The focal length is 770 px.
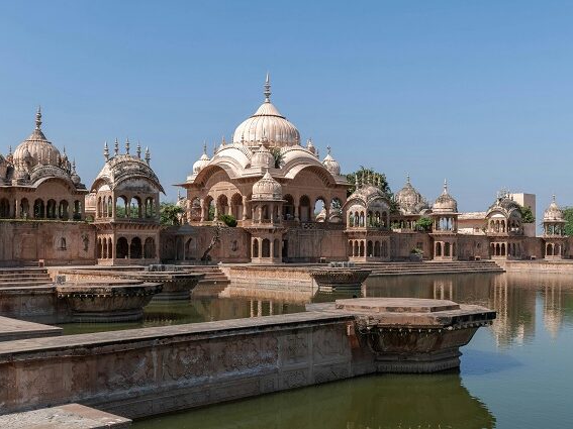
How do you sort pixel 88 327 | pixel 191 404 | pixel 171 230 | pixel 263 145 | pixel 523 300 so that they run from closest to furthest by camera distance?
pixel 191 404
pixel 88 327
pixel 523 300
pixel 171 230
pixel 263 145

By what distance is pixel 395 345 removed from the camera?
12.3 m

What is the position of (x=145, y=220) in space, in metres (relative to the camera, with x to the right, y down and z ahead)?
(-5.67, 0.24, 31.10)

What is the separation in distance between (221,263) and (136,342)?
2380 centimetres

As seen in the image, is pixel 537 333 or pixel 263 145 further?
pixel 263 145

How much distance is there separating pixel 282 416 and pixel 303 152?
34558 millimetres

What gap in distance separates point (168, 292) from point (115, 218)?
8.73 metres

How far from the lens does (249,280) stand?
97.5ft

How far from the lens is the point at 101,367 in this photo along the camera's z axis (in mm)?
9468

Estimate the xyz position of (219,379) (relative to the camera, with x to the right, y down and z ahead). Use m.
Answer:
(-0.91, 2.24, 10.54)

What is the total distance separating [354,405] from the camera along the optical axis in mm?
11007

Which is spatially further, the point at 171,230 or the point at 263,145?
the point at 263,145

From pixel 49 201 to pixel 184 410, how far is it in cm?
2679

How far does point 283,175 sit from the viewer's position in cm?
4263

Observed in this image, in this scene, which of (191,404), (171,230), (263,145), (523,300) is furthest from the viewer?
(263,145)

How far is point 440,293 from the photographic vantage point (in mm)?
27151

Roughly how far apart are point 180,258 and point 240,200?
34.6ft

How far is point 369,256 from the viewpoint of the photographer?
4130 centimetres

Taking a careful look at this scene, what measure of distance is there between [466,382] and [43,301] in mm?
10026

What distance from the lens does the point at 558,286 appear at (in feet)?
107

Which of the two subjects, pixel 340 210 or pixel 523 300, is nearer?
pixel 523 300

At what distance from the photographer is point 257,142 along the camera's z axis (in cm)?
4668

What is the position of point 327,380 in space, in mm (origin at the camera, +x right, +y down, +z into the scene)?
(635, 2541, 11869)
